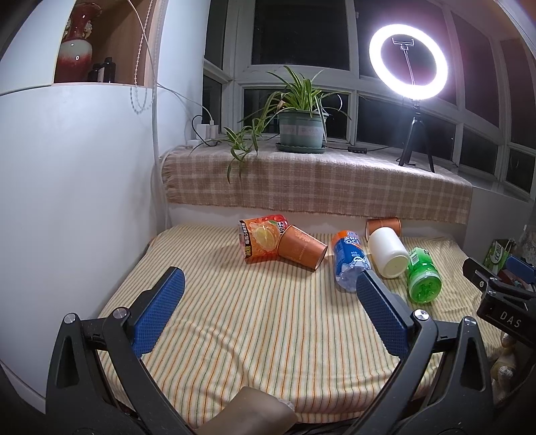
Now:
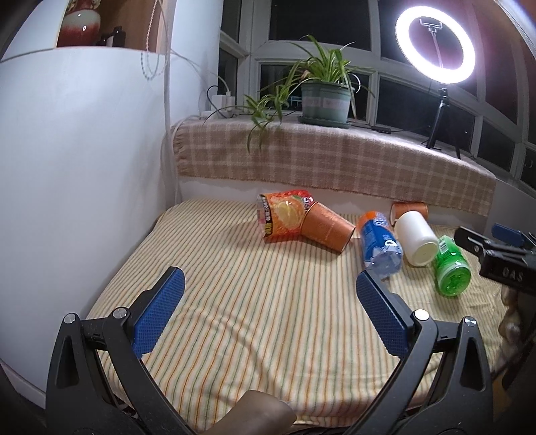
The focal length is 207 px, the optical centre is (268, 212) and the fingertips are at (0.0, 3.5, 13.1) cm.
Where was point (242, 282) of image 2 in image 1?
[226, 297]
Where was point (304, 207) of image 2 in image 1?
[279, 231]
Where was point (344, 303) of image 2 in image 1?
[316, 314]
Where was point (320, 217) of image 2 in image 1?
[294, 239]
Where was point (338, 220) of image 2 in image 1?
[311, 241]
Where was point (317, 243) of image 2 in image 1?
[293, 262]
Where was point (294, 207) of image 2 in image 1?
[271, 231]
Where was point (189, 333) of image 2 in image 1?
[181, 341]
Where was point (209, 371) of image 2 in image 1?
[199, 372]
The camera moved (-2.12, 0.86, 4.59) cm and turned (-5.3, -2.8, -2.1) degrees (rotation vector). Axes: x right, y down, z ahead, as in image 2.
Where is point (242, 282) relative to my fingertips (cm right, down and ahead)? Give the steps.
In image 1: (226, 297)
Lens distortion: small
Corrected for the turn = (226, 297) rotated by (5.3, 2.8, 2.1) degrees = (235, 273)
Disparity in y = 273 - 282 = -9 px, too small to triangulate
Depth by eye ~ 28.6 cm
Right of the camera ~ -3.8 cm
Down from the camera ~ 10.1 cm
From the fingertips = (right, down, depth) - fingertips = (-3.8, 10.1, 28.6) - (0.0, 3.5, 13.1) = (-3.8, 6.6, 15.5) cm
Between the fingers? no
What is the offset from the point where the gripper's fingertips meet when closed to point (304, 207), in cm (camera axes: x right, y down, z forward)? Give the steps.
In image 1: (279, 231)
Lens distortion: too large to triangulate
Depth by eye ~ 35.5 cm
Right of the camera = (x - centre x) * depth / focal length = (304 - 268) * 35.5 / 207 = 6.2 cm
Down from the camera = (y - centre y) * depth / focal length = (207 - 212) * 35.5 / 207 = -0.9 cm
From the fingertips = (right, down, depth) - fingertips = (6.2, -0.9, 35.5) - (0.0, 3.5, 13.1) = (6.2, -4.4, 22.4) cm
Between the fingers? no
